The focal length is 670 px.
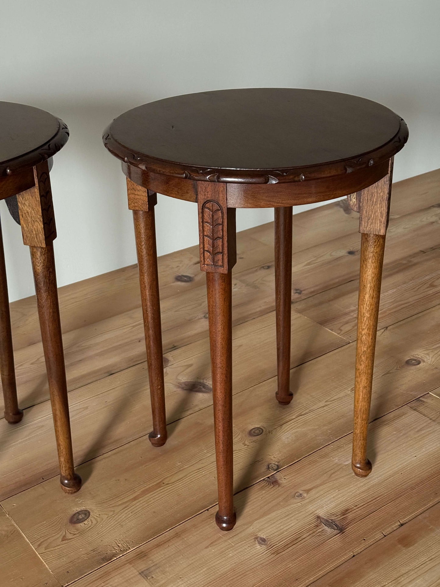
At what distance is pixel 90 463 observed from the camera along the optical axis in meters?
1.36

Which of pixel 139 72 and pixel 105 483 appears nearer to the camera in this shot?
pixel 105 483

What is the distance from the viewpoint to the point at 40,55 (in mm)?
1800

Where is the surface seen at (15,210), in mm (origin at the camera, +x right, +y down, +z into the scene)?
(-339, -137, 1110)

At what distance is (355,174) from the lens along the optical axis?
100cm

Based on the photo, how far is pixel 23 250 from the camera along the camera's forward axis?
6.39ft

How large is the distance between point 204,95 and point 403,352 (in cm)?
84

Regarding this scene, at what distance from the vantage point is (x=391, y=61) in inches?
106

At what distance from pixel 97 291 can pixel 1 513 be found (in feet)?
2.99

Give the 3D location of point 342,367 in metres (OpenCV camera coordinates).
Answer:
(0.30, 0.18, 1.64)

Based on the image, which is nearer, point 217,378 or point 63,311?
point 217,378

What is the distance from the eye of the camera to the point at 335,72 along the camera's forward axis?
8.26ft

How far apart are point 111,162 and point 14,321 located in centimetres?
56

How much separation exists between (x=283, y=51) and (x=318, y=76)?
21 cm

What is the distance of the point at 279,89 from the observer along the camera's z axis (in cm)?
133

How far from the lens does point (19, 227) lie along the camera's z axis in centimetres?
192

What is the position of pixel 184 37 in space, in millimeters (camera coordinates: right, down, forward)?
(-108, -787, 2053)

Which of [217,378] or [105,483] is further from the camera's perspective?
[105,483]

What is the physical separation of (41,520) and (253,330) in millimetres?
793

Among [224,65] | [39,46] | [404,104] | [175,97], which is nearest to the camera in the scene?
[175,97]

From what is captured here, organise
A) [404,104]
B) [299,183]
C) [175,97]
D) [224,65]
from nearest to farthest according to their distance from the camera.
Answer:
1. [299,183]
2. [175,97]
3. [224,65]
4. [404,104]

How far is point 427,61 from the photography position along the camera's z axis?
112 inches

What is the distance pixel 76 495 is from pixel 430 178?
224cm
